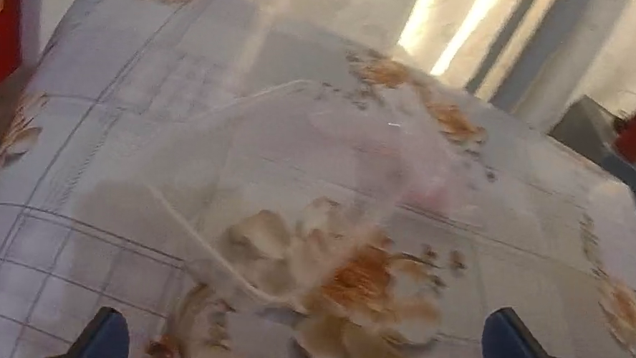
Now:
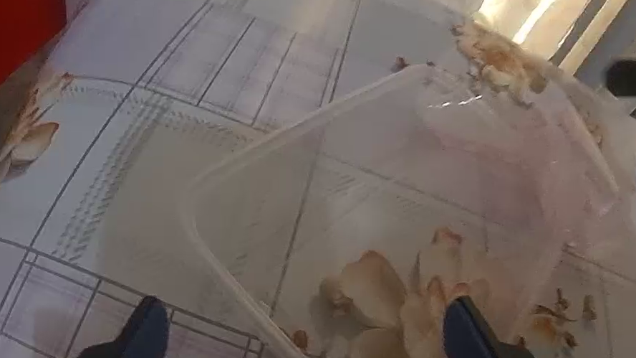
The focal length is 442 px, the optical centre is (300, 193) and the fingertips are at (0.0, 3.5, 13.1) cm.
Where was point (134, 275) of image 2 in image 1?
[98, 219]
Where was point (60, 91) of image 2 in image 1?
[41, 106]
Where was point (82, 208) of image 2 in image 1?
[62, 179]
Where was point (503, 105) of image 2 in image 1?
[387, 113]
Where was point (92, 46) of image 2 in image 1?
[63, 73]
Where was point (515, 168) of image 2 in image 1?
[389, 157]
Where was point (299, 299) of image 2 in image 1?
[212, 237]
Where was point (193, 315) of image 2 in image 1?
[137, 244]
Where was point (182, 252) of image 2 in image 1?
[133, 202]
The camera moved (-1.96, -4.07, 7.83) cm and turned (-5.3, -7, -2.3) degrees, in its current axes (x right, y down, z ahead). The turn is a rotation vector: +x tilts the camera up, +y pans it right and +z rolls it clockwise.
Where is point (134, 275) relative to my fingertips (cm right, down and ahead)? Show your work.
Match in image 1: (98, 219)
Lens distortion: large, but it mostly cancels out here
With the camera's turn undone = (98, 219) rotated by (5.3, 7, 2.3) degrees = (160, 171)
Disparity in y = 171 − 275 = -104 px
Pixels from centre = 171 − 193 = -22 px
Depth = (focal length × move down − pixels from centre × move ahead) / disparity = (442 × (-4.07) − (-22) × 7.83) / (-104) = (-1798.94 − (-172.26)) / (-104) = -1626.68 / (-104) = 15.6 cm
Right of the camera ≈ -6.3 cm
Down from the camera ≈ 3.1 cm
Offset = (right, down, depth) − fingertips = (-6.3, 3.1, 15.6) − (0.0, 3.5, 13.1) = (-6.3, -0.4, 2.5) cm
Would the fingertips close on that exact spot? no
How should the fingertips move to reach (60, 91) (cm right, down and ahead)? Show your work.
Match in image 1: (41, 106)
Lens distortion: too large to triangulate
Depth ≈ 20.2 cm
Right of the camera ≈ -12.5 cm
Down from the camera ≈ -5.3 cm
Offset = (right, down, depth) − fingertips = (-12.5, -5.3, 20.2) − (0.0, 3.5, 13.1) = (-12.5, -8.8, 7.1) cm
Would the fingertips close on that exact spot? no
